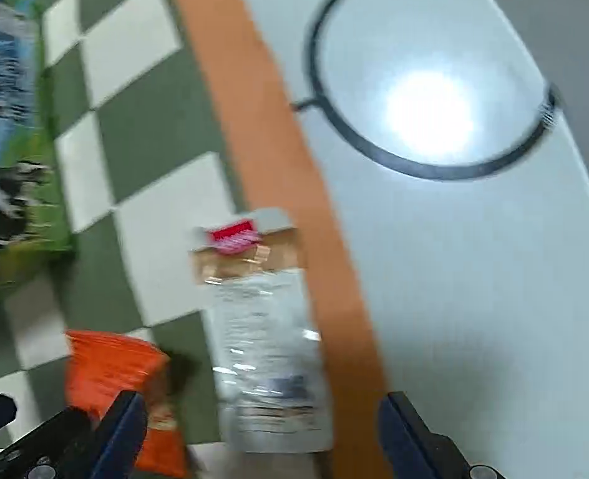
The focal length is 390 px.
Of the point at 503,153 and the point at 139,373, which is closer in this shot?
the point at 503,153

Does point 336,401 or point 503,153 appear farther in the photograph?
point 336,401

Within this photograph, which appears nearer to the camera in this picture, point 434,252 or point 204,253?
point 434,252

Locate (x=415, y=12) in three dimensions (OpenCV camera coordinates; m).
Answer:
(0.064, -0.119, 0.167)

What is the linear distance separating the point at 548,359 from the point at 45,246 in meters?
0.30

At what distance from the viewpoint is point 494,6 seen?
153 millimetres

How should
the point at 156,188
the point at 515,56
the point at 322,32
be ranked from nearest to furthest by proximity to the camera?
the point at 515,56 → the point at 322,32 → the point at 156,188

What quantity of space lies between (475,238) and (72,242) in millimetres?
245

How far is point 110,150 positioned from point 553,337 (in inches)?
10.56

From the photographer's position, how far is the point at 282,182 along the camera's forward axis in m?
0.19

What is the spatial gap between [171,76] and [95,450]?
0.666 feet

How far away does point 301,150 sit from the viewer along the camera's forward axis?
185mm

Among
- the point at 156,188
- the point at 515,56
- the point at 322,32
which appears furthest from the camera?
the point at 156,188

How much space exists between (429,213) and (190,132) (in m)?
0.13

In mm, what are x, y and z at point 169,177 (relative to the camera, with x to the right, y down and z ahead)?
(-69, -36, 207)

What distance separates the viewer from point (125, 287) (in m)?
0.22

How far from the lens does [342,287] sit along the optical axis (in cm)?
17.7

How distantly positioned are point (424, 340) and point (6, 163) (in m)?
0.27

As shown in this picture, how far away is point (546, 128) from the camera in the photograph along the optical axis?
0.485 feet

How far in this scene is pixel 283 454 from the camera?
0.601 ft

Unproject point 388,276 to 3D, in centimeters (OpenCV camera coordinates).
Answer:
(4.3, 1.6, 17.1)

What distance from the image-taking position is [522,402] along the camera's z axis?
14.7 centimetres

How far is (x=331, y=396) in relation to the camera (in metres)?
0.18
